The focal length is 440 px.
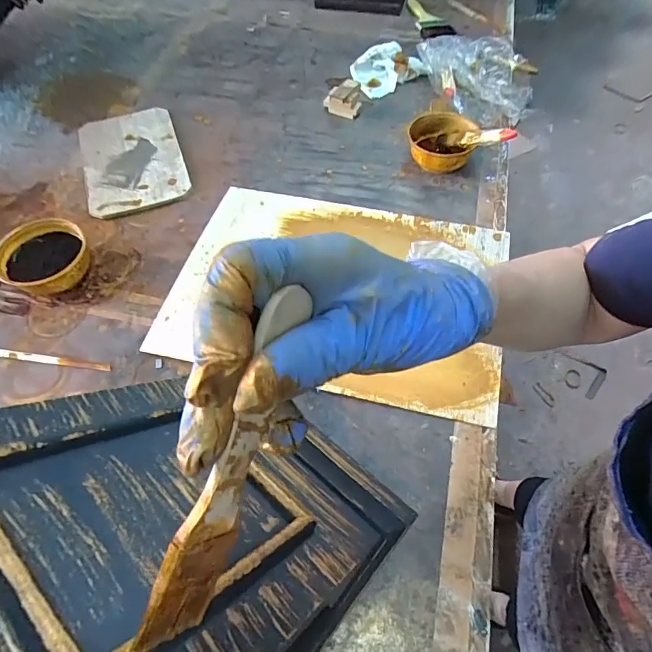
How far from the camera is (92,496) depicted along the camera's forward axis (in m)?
0.222

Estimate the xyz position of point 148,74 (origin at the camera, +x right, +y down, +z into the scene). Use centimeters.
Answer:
(-34.5, -49.3, 90.0)

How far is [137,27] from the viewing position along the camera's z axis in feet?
3.375

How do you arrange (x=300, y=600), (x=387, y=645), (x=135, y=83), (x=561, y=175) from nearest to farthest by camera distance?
(x=300, y=600), (x=387, y=645), (x=135, y=83), (x=561, y=175)

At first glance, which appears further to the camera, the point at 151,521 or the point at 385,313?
the point at 151,521

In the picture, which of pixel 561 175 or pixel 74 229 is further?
pixel 561 175

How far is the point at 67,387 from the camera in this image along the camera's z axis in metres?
0.539

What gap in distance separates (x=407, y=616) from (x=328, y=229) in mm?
509

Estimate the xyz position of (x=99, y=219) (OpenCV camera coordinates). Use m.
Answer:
(-0.344, -0.161, 0.697)

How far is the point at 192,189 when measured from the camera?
72.8 centimetres

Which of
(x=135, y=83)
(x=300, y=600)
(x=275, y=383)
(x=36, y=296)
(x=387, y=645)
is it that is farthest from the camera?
(x=135, y=83)

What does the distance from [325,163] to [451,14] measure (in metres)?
0.510

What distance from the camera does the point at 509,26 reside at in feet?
3.005

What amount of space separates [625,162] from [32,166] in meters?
1.880

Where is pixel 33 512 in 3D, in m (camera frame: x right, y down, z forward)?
(-0.131, 0.084, 0.201)

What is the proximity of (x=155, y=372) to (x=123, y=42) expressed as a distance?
2.769 ft

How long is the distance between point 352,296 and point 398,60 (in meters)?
0.825

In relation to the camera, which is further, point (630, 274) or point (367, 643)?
point (367, 643)

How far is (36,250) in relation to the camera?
2.093 feet

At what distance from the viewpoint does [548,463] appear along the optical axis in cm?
116.7

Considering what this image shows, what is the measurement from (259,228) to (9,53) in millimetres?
760

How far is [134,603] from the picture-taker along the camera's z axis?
18.4cm

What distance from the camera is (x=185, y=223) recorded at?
2.239 ft
